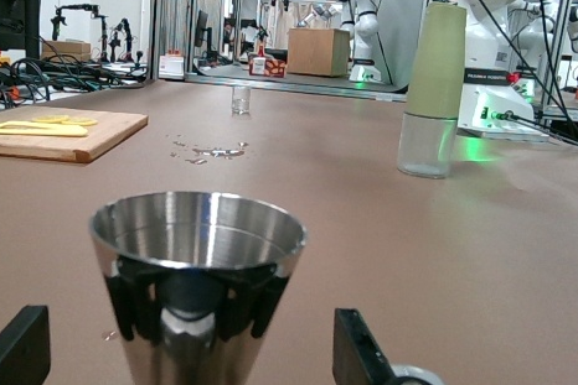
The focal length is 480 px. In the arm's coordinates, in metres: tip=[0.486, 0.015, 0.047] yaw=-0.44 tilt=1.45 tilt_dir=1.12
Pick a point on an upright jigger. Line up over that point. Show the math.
Upright jigger: at (196, 296)
Going straight down, the gripper lands: below the image
Error right in the image ≈ 0.002 m
Error up in the image ≈ -0.038 m, ignoring height (the point only appears above the landing spot because of the viewpoint)
Image right, in the arm's axes = (cos(yaw), sin(yaw)) = (cos(-0.44), sin(-0.44)) = (0.905, -0.426)
Image up, in the arm's axes = (-sin(yaw), cos(yaw)) = (0.426, 0.905)
Move = error right * image right + error up * image up = 0.002 * (0.905, -0.426) + (-0.038) * (0.426, 0.905) = (-0.014, -0.035) m
New position = tip + move = (0.486, 0.015) + (-0.014, -0.035) = (0.472, -0.020) m
Length of the move = sqrt((-0.014)^2 + (-0.035)^2) = 0.038 m
Lined up before moving (within 0.02 m)? 0.038 >= 0.02, so no
